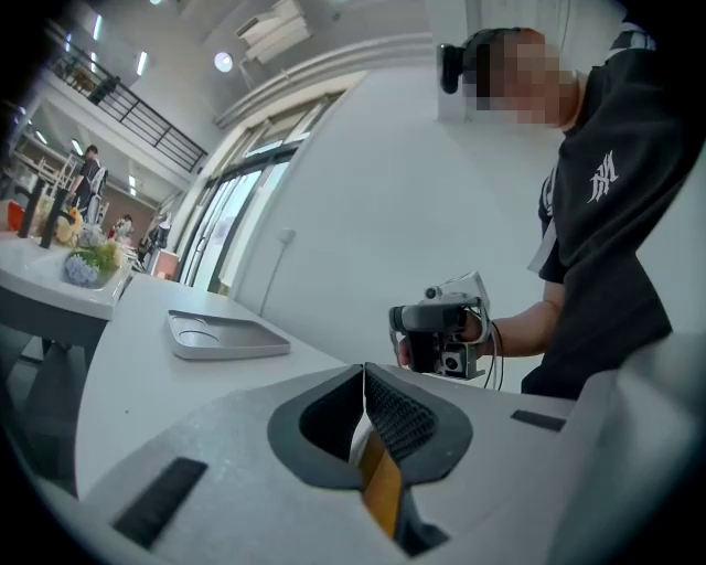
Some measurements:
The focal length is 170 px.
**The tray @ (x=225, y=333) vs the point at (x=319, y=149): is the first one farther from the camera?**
no

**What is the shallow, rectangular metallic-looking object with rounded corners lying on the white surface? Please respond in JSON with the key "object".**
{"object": "tray"}

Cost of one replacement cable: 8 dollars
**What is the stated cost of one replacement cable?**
The stated cost of one replacement cable is 8 dollars.

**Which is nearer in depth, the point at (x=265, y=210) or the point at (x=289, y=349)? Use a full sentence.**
In the depth comparison of the point at (x=265, y=210) and the point at (x=289, y=349), the closer one is the point at (x=289, y=349).

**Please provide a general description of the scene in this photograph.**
The photograph shows a bright indoor space with white walls, large windows and an upper level behind a railing, seen through a wide-angle lens. A person stands on the right holding a handheld device, while a gripper occupies the foreground. Tables with various items stand on the left, and other people are visible in the background.

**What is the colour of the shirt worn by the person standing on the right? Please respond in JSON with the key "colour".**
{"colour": "black"}

